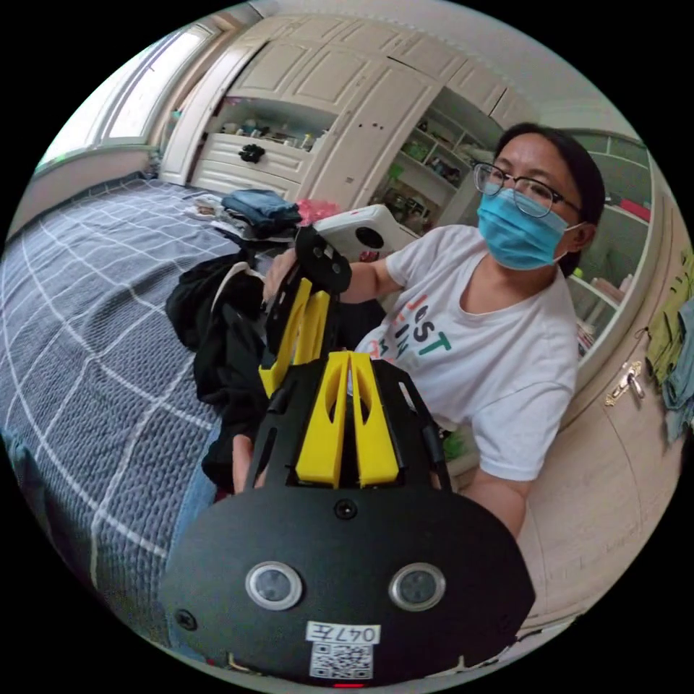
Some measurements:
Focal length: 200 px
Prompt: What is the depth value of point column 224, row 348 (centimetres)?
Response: Approximately 28.7 cm.

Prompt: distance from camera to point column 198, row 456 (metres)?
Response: Approximately 0.198 m.

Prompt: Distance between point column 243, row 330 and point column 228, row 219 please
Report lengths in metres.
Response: Approximately 0.772 m.

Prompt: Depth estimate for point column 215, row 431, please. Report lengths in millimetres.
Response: Approximately 237 mm.

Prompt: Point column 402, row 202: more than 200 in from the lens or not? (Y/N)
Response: N.

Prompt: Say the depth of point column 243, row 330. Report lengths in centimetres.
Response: Approximately 31.3 cm.

